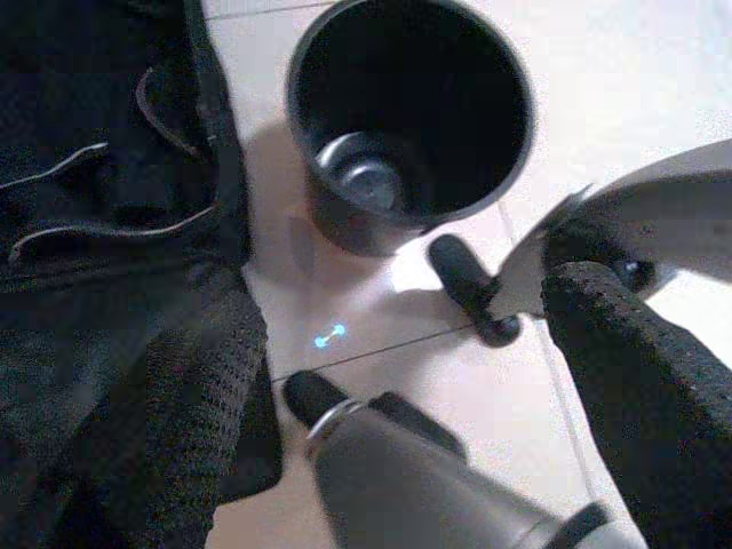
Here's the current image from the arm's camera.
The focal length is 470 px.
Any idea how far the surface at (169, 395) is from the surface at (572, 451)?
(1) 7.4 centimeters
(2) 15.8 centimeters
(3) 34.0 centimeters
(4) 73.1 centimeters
4
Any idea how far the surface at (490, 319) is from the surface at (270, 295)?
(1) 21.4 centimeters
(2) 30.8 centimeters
2
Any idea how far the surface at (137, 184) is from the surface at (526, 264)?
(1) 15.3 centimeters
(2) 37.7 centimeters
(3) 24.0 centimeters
2
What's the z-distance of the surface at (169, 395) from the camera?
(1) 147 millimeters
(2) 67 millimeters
2
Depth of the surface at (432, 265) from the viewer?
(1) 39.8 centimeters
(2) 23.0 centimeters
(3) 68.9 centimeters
3
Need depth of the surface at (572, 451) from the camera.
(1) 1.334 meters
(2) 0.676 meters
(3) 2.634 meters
2
